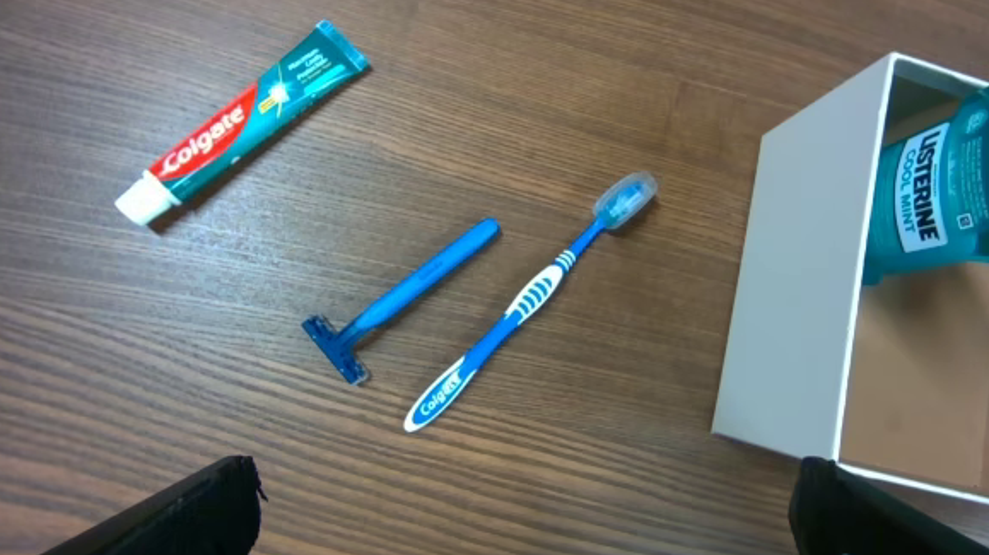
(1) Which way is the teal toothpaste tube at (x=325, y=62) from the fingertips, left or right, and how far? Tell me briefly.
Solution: Something like 10.9 centimeters left.
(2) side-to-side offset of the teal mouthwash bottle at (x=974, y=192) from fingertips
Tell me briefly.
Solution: Best guess: 17.0 centimeters right.
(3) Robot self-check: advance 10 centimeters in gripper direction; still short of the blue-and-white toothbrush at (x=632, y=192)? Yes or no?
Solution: yes
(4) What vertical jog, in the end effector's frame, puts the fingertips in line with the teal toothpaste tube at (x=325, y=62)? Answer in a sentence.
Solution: Move 5.1 centimeters up.
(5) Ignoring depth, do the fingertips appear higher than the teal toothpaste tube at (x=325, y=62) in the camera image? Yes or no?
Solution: No.
